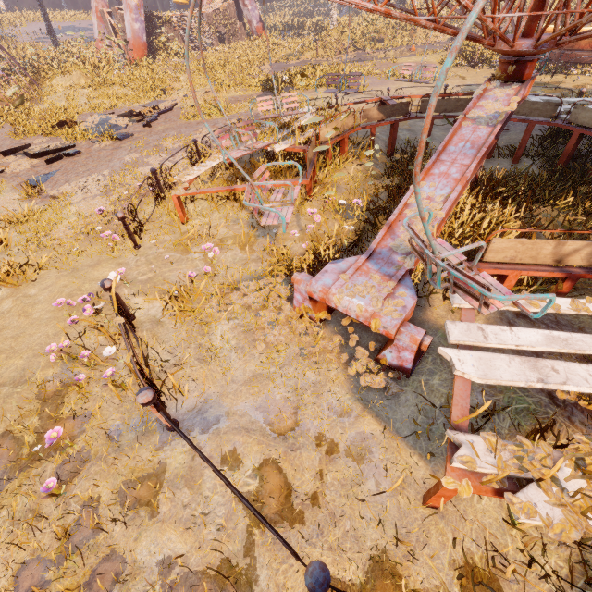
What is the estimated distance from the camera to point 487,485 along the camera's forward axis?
2.11 m

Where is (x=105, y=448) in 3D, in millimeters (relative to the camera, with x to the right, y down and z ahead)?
(-2036, 1630, 3170)

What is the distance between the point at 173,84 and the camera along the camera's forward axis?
18.5m

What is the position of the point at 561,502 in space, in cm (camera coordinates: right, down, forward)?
(174, 135, 193)

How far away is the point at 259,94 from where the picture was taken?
49.9ft

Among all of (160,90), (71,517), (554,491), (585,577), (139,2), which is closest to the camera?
(554,491)

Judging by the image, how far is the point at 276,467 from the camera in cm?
294

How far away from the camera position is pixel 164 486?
9.43 ft

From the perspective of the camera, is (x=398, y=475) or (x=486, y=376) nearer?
(x=486, y=376)

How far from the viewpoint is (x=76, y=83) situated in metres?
22.0

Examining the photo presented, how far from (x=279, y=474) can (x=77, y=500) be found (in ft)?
6.40

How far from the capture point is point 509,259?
3662 mm

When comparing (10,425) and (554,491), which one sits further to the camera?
(10,425)

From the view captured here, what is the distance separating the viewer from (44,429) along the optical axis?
11.0 ft

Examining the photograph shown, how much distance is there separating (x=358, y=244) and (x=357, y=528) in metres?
3.78

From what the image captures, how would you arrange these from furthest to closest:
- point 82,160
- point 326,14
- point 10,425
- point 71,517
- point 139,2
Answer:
point 326,14 > point 139,2 > point 82,160 > point 10,425 > point 71,517

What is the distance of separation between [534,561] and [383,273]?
2831mm

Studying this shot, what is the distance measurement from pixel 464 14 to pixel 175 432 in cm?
853

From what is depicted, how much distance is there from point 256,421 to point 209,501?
2.73ft

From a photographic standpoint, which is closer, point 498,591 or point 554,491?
point 554,491

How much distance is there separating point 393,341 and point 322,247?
7.23ft

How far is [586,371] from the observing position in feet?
8.65

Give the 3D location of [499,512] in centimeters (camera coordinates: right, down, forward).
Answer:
(174, 186, 254)
